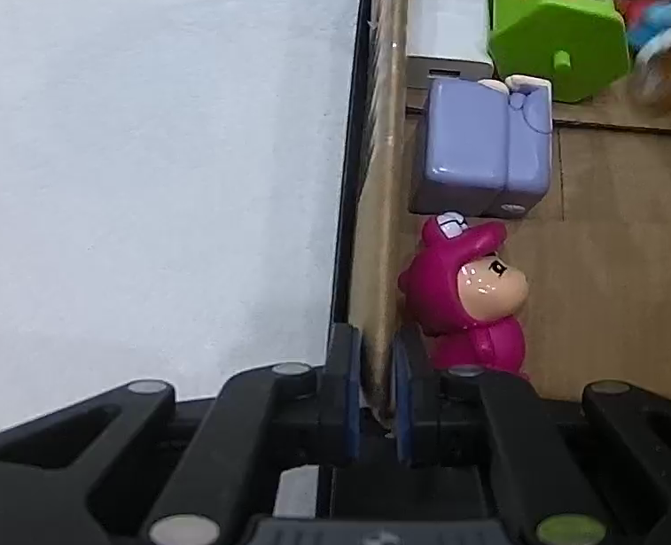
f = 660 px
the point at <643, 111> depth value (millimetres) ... 240
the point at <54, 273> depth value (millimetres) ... 246
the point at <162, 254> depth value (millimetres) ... 247
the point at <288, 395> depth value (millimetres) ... 104
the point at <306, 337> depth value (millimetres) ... 239
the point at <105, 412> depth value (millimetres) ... 87
